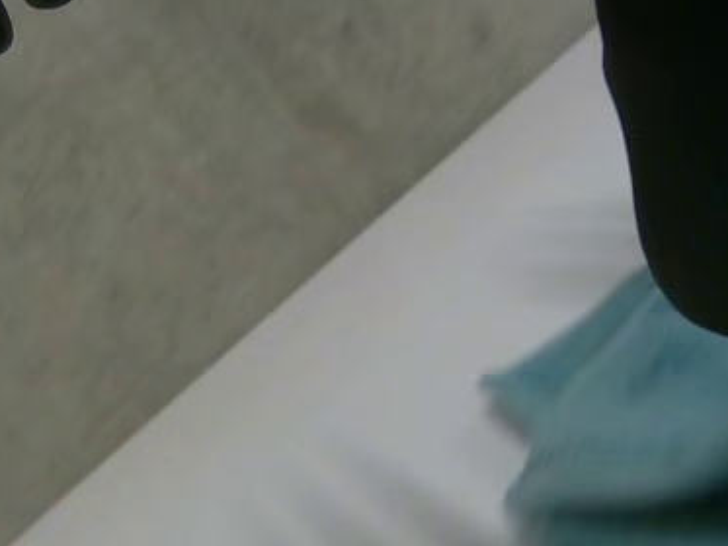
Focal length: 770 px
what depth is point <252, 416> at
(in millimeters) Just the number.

546

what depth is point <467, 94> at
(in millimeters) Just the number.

743

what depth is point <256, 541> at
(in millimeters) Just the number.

432

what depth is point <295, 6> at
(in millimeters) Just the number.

664

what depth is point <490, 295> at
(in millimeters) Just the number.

511

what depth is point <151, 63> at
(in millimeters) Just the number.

613

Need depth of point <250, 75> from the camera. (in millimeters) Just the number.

651

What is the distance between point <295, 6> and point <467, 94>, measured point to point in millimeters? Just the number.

189

